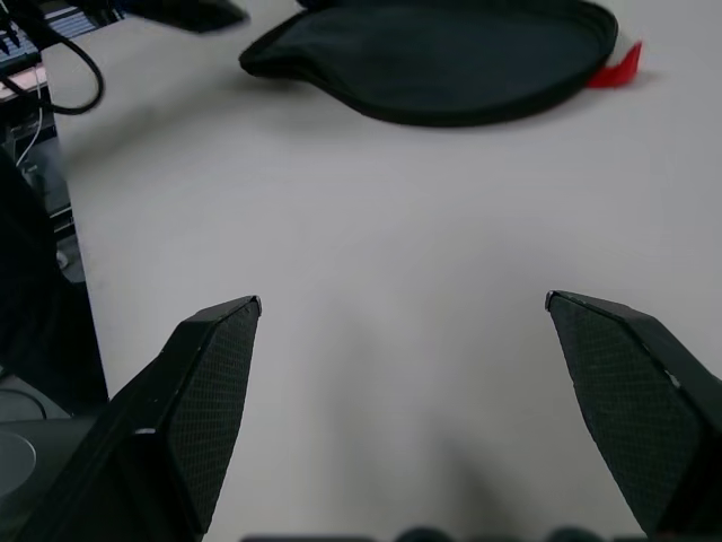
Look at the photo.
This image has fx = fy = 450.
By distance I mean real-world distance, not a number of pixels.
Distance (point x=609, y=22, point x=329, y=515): 308 millimetres
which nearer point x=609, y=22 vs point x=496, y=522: point x=496, y=522
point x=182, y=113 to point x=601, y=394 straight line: 324 millimetres
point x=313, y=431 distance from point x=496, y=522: 60 millimetres
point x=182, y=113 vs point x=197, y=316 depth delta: 236 millimetres
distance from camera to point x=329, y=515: 130 millimetres
